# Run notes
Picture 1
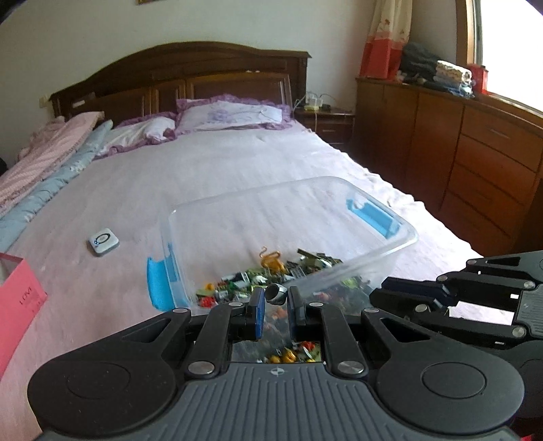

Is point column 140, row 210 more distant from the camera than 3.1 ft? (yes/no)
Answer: No.
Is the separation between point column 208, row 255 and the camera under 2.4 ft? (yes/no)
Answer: Yes.
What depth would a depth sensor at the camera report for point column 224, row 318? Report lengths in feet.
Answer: 0.3
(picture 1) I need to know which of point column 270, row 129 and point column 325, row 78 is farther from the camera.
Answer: point column 325, row 78
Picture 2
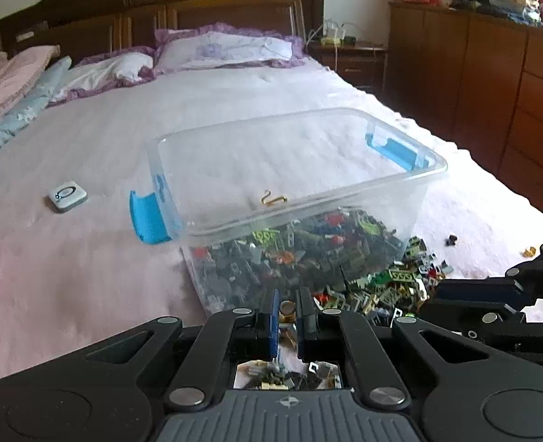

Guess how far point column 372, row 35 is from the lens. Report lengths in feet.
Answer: 6.3
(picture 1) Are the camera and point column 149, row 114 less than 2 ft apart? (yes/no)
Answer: No.
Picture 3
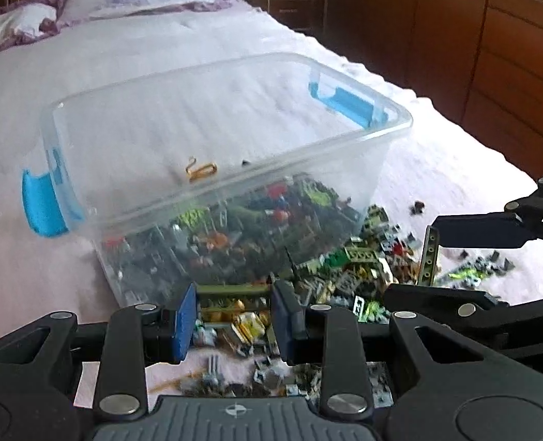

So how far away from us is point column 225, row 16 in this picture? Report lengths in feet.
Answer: 3.9
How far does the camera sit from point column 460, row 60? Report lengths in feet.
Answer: 4.2
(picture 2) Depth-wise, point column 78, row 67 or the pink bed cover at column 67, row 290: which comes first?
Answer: pink bed cover at column 67, row 290
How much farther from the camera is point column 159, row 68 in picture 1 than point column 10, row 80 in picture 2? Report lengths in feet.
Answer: 1.2
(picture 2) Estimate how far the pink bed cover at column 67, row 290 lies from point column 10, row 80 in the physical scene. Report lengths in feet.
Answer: 4.3
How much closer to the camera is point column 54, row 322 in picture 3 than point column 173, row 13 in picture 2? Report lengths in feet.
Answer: 4.8
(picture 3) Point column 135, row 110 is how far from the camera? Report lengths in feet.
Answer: 1.1
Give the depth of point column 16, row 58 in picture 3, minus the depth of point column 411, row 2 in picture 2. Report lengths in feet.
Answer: -2.3
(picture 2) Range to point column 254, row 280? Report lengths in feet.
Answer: 1.0
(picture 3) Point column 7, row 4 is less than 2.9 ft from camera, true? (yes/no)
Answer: No.
